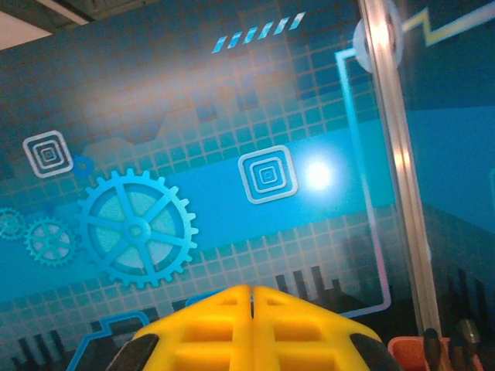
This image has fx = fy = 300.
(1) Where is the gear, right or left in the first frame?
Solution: Left
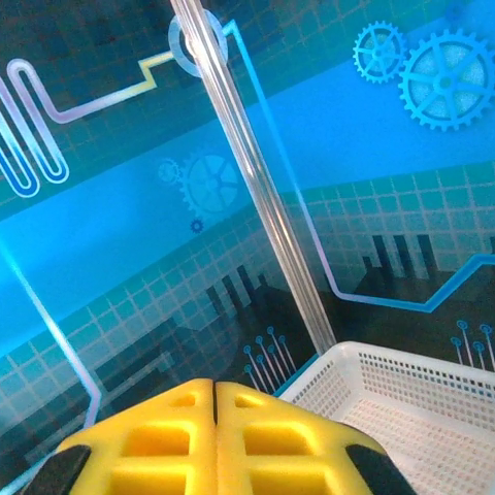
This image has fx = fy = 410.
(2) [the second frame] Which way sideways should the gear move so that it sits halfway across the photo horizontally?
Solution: Left
